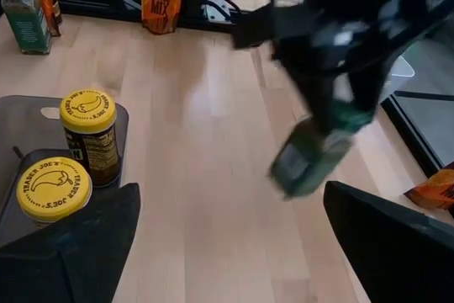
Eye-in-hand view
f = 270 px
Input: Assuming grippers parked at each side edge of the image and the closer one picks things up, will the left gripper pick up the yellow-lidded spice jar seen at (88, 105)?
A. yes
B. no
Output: A
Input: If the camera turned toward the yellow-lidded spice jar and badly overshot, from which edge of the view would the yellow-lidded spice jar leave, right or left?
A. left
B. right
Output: B
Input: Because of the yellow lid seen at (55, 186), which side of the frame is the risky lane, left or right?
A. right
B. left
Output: B
